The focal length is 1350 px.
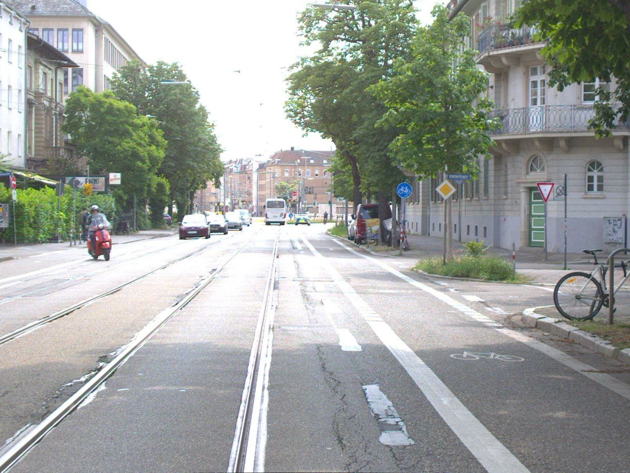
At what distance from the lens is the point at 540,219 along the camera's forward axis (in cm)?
5246

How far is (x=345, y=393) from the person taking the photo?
11516 mm

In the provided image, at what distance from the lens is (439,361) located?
14.2m

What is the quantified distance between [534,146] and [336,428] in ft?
144

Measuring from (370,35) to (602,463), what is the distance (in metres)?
53.4

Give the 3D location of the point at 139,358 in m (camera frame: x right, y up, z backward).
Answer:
(-1.82, -1.26, -13.99)

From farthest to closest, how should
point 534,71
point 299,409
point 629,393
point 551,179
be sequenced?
1. point 534,71
2. point 551,179
3. point 629,393
4. point 299,409

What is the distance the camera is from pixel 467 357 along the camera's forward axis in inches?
578

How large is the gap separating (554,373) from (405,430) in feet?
14.2

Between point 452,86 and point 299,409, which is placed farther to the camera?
point 452,86

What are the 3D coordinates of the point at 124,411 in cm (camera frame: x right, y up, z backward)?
(-145, -133, -1028)

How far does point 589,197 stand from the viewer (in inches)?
1983

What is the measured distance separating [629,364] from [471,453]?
6.15 m

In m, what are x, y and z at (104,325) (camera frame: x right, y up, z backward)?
(-2.76, -1.16, -17.66)

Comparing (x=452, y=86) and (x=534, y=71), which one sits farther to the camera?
(x=534, y=71)

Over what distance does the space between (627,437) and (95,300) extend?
14.7 metres

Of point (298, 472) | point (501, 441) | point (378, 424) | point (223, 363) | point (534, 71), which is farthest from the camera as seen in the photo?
point (534, 71)

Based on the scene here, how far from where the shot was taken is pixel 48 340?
15.6 meters

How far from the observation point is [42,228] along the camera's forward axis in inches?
2314

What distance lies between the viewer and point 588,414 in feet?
35.2

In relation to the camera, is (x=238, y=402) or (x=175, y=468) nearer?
(x=175, y=468)

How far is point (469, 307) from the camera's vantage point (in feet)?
75.2

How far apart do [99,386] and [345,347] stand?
435 cm
